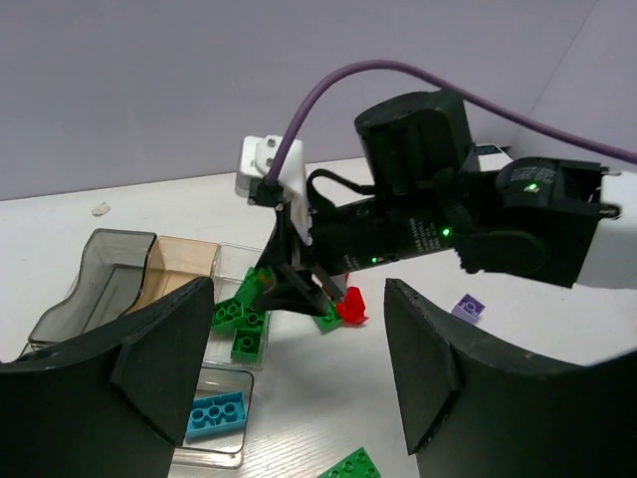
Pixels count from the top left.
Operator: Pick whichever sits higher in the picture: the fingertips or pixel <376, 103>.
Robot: pixel <376, 103>
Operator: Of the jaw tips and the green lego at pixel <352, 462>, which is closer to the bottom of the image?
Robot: the green lego at pixel <352, 462>
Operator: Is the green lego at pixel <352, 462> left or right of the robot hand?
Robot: right
